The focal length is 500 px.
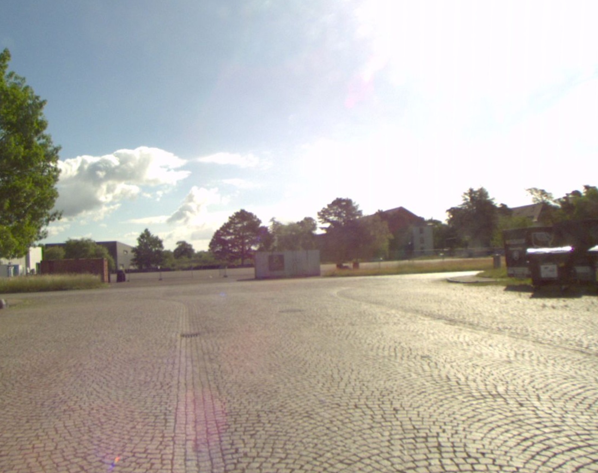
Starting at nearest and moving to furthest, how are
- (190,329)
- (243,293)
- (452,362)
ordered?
(452,362)
(190,329)
(243,293)

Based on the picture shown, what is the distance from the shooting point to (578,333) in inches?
397

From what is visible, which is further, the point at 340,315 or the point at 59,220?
the point at 59,220

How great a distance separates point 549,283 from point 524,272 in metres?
3.90

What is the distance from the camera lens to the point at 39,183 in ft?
82.4

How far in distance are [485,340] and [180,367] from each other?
569 cm

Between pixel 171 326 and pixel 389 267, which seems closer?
pixel 171 326

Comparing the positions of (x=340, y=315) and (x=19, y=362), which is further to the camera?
(x=340, y=315)

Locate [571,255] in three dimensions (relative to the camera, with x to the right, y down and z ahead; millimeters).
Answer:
(8473, 663, 16861)

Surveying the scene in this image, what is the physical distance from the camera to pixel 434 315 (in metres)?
13.7

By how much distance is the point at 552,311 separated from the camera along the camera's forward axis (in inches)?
516

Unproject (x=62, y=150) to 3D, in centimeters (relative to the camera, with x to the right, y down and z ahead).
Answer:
(-1313, -467, 2613)

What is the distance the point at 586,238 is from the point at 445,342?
465 inches

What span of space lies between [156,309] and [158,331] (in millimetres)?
5909

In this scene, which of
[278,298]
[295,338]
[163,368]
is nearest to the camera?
[163,368]

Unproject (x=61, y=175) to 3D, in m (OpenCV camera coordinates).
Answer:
(-14.08, -3.52, 27.91)

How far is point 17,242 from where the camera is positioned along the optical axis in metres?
22.2

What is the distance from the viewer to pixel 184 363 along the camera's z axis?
27.6 feet

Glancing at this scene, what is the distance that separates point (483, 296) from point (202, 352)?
1132 centimetres

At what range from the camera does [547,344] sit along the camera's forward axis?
366 inches

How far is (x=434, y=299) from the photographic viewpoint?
57.1ft

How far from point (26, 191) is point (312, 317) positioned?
17261 millimetres

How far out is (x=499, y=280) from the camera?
23843 mm
